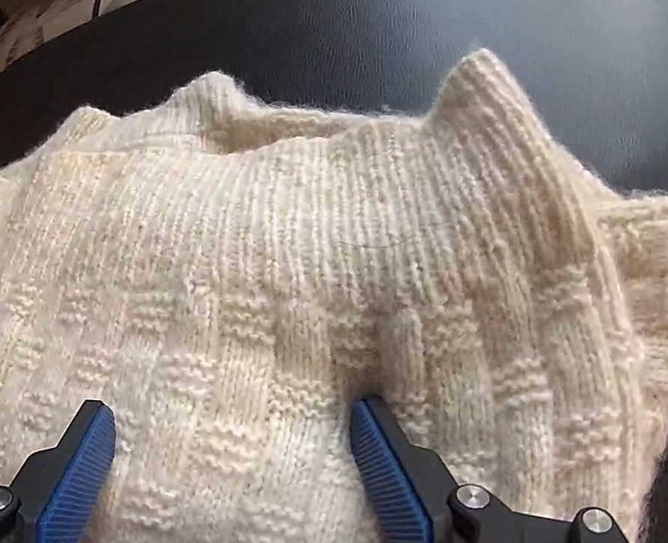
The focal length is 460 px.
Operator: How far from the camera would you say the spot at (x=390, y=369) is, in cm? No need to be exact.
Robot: The depth of the spot at (x=390, y=369) is 12 centimetres.
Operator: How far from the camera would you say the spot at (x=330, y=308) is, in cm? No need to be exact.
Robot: The depth of the spot at (x=330, y=308) is 13 centimetres.
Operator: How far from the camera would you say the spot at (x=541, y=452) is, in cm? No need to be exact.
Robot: The depth of the spot at (x=541, y=452) is 10 centimetres.
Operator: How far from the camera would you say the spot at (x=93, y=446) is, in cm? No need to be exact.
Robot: The depth of the spot at (x=93, y=446) is 9 centimetres.
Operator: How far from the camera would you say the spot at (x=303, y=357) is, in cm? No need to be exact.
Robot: The depth of the spot at (x=303, y=357) is 12 centimetres.
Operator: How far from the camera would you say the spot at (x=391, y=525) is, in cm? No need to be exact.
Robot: The depth of the spot at (x=391, y=525) is 9 centimetres.
